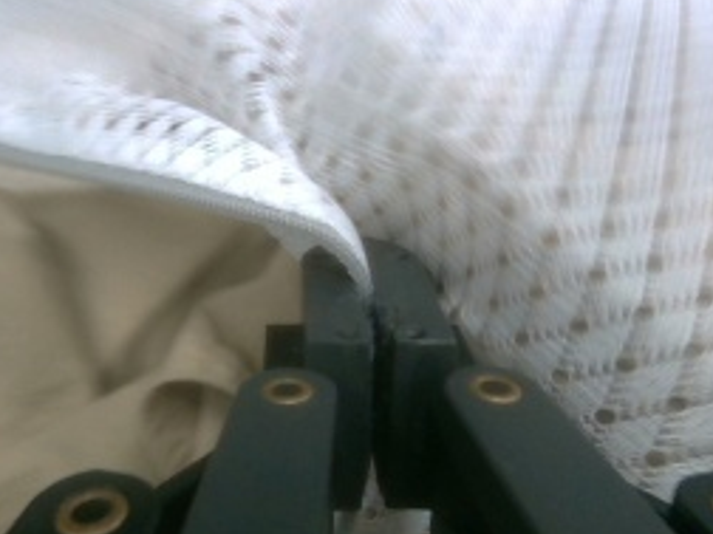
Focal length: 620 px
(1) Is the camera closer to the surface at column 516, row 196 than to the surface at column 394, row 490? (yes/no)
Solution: no
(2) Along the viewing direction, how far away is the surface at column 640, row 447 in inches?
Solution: 3.8in
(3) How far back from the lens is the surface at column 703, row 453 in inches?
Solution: 3.8in
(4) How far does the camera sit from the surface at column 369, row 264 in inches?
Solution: 3.9in
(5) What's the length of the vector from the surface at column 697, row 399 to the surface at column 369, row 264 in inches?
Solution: 2.0in
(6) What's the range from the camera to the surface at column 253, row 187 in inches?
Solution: 3.7in
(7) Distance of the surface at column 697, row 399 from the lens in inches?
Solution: 3.8in
